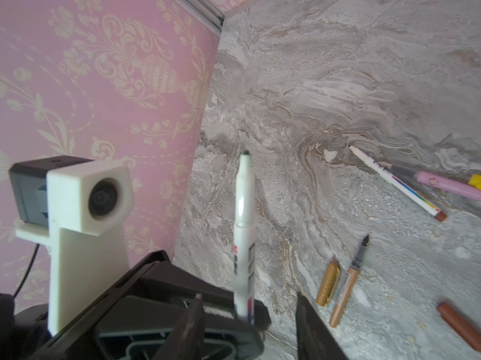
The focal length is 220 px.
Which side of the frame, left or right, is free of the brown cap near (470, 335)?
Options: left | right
left

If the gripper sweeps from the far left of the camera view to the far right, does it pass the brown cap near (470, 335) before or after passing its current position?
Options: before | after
after

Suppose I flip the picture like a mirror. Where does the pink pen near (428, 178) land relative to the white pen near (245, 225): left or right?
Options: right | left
left

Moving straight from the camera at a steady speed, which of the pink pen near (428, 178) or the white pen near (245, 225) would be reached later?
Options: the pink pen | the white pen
the pink pen

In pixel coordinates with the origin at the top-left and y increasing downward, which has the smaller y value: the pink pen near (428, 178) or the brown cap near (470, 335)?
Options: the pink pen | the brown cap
the pink pen

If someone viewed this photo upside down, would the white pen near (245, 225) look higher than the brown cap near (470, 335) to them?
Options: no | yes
no

